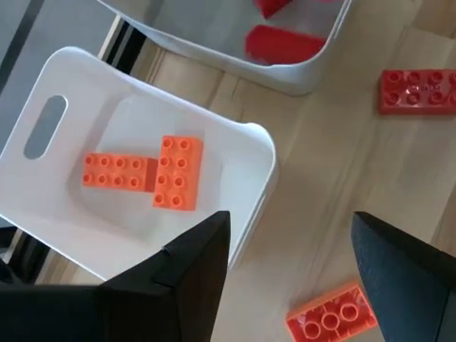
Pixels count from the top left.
Compared with the orange block at column 178, row 172, is the orange-red block at column 336, row 316 further right or left in the photo? Answer in JSON.
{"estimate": "right"}

Direction check: does moving the orange-red block at column 336, row 316 to the red block at column 419, row 91 mean going left or right in the image? Answer in JSON.
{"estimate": "right"}

Does the orange block at column 178, row 172 appear to the left or to the right of the white bin at column 100, row 224 in the frame? Answer in JSON.
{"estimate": "right"}

Which direction in the image, down or up, should the orange-red block at column 336, row 316 be moved toward the white bin at column 100, row 224? Answer in JSON.
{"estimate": "up"}

As seen in the frame, should the orange-red block at column 336, row 316 be carried up or down to reach the red block at column 419, row 91? Answer in JSON.
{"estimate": "up"}

To bring the orange block at column 178, row 172 over to the red block at column 419, row 91, does the robot need to move it down or up in the image? Answer in JSON.
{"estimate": "up"}

Would 70 millimetres of travel straight ahead put the fingertips short of the white bin at column 100, row 224? Answer in JSON.
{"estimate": true}

